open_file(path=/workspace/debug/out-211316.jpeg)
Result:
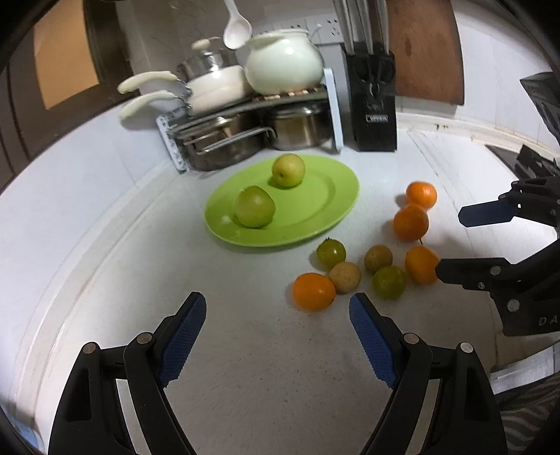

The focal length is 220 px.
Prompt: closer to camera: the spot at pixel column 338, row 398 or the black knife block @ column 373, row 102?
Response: spot at pixel column 338, row 398

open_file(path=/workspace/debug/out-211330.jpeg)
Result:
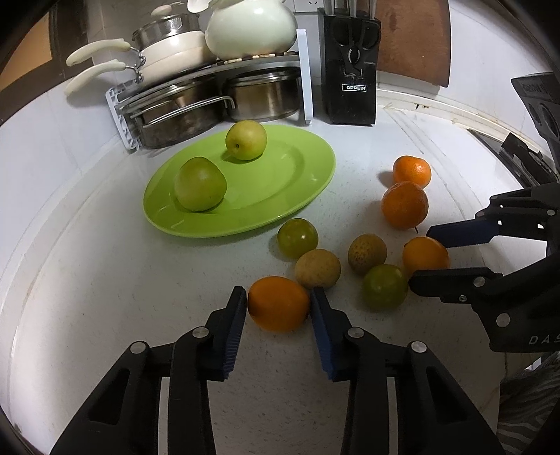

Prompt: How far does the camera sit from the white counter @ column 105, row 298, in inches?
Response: 5.8

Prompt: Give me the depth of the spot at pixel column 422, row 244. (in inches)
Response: 4.7

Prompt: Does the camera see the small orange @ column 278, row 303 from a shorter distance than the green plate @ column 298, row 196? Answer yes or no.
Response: yes

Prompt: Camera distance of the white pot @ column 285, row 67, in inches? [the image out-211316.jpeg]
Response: 11.1

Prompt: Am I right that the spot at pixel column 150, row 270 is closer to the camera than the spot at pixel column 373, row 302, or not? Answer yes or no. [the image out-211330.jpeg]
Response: no

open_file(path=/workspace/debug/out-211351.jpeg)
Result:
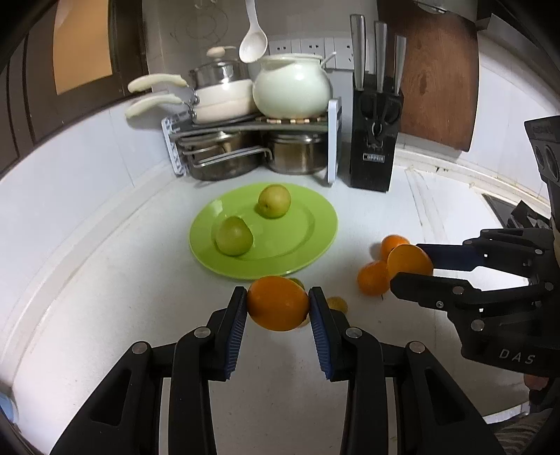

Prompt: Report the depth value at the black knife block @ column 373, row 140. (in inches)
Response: 13.2

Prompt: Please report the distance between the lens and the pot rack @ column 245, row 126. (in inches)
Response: 14.6

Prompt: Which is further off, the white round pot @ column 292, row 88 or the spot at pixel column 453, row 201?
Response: spot at pixel column 453, row 201

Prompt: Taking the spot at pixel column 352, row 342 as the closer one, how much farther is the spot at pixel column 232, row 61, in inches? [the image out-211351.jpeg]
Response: 10.9

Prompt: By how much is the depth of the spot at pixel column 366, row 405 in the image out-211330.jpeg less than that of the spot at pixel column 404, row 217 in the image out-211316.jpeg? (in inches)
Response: 5.7

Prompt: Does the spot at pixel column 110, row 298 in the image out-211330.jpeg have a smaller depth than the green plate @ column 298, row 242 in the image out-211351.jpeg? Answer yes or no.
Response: yes

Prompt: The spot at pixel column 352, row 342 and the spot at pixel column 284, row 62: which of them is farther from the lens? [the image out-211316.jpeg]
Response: spot at pixel column 284, row 62

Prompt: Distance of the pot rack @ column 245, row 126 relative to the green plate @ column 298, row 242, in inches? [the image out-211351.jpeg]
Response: 9.8

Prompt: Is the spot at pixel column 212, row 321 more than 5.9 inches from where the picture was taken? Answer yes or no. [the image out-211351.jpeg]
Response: no

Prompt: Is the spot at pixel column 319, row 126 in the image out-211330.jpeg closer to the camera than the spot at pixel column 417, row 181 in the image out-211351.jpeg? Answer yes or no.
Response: yes

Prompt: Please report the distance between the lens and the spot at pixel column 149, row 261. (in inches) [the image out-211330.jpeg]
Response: 6.7

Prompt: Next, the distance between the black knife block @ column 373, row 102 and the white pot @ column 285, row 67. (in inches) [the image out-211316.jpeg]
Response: 6.6

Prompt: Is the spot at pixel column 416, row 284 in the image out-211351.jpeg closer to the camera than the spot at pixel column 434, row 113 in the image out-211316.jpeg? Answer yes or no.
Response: yes

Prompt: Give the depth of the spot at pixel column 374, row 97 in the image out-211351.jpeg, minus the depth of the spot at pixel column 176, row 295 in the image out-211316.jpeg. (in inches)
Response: 1.6

